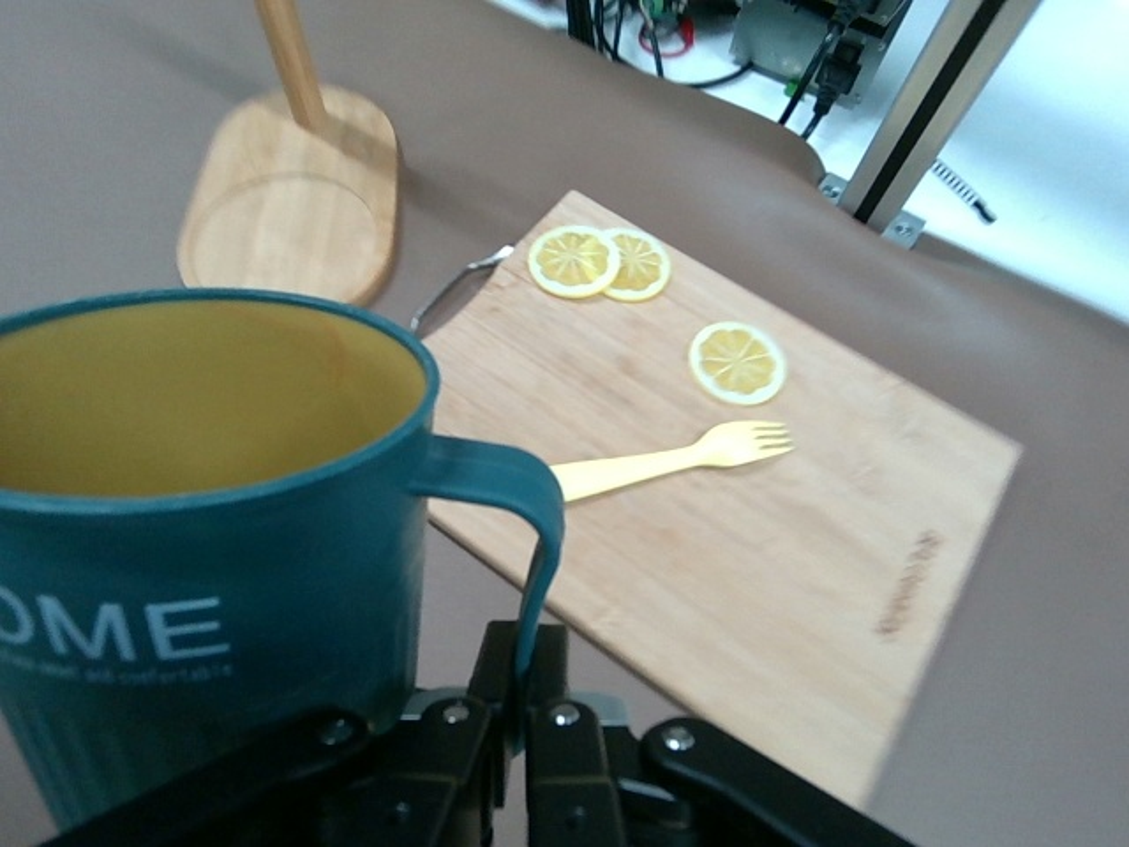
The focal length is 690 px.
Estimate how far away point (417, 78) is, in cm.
54.5
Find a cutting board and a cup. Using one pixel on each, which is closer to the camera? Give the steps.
Cutting board: pixel (777, 547), depth ≈ 36.7 cm
Cup: pixel (194, 547), depth ≈ 8.4 cm
Comparison: 8.4 < 36.7
Closer to the camera: cup
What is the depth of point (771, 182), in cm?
49.4
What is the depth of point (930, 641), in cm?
34.9
